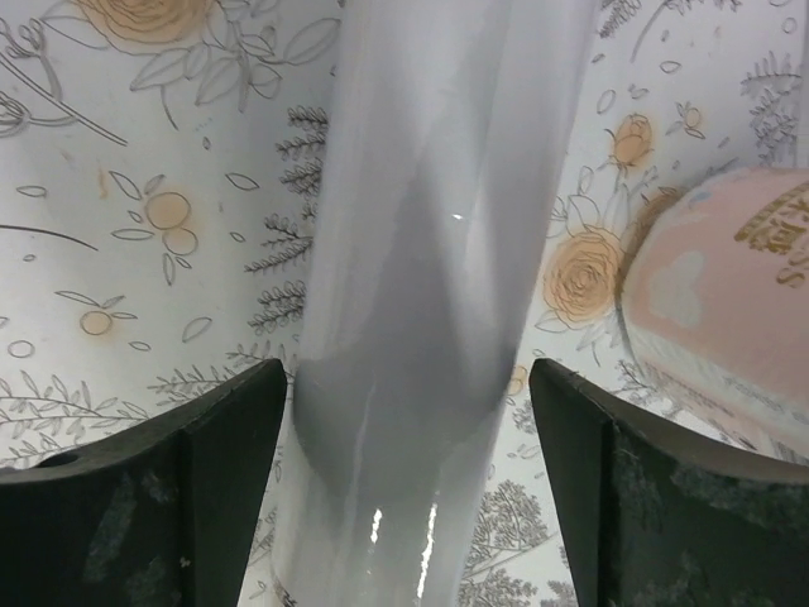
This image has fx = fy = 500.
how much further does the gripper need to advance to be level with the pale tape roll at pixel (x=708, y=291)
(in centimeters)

About 3.4 cm along the axis.

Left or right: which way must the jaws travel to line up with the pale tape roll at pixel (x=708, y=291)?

I'd say right.

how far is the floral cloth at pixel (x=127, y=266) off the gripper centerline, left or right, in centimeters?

8.6 cm to the left, more or less.

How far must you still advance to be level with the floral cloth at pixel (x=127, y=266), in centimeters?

The floral cloth at pixel (x=127, y=266): 2.8 cm.

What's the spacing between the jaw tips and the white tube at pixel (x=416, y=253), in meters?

I estimate 0.047 m.

